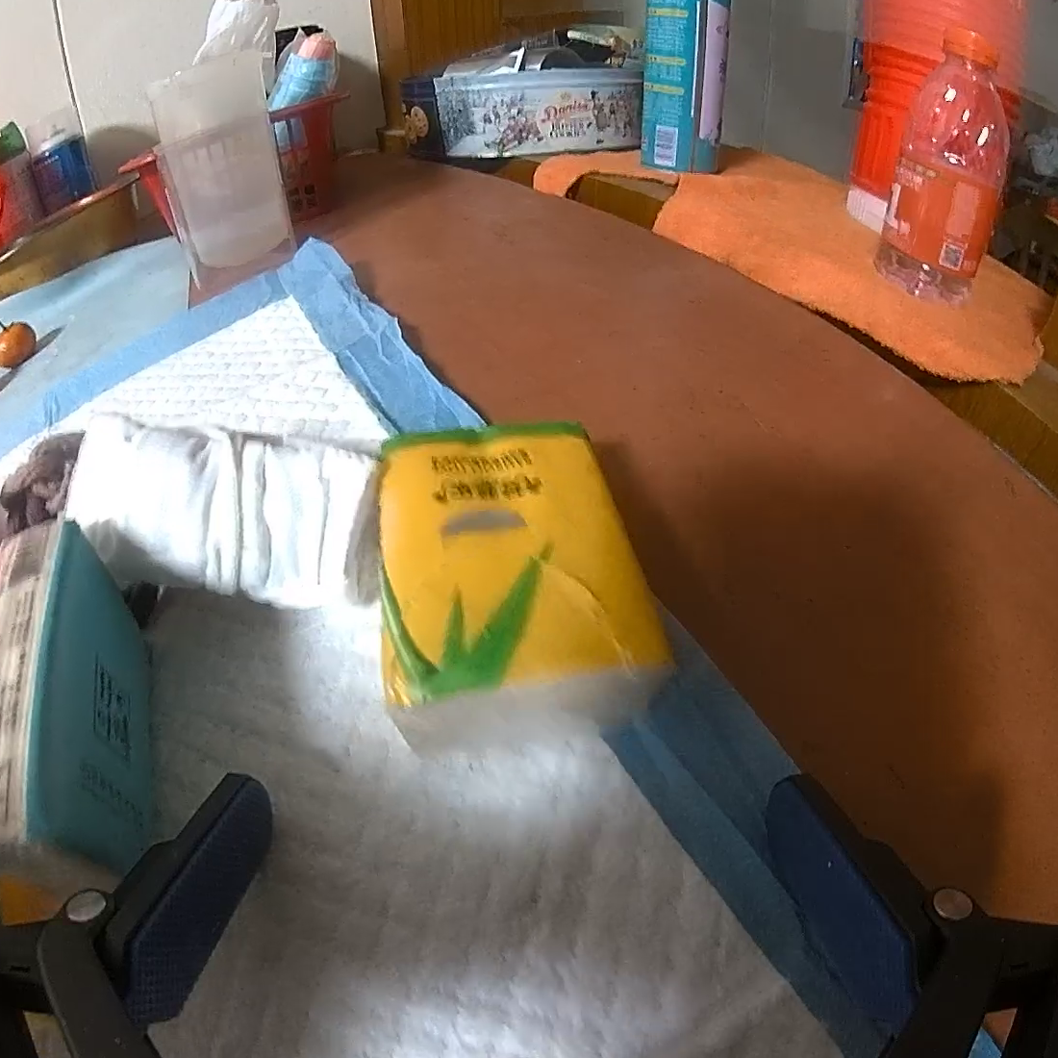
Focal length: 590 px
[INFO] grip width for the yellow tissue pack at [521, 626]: 5.1 cm
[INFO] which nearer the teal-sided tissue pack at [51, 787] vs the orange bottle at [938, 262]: the teal-sided tissue pack
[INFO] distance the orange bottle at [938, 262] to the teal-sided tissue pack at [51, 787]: 40.3 cm
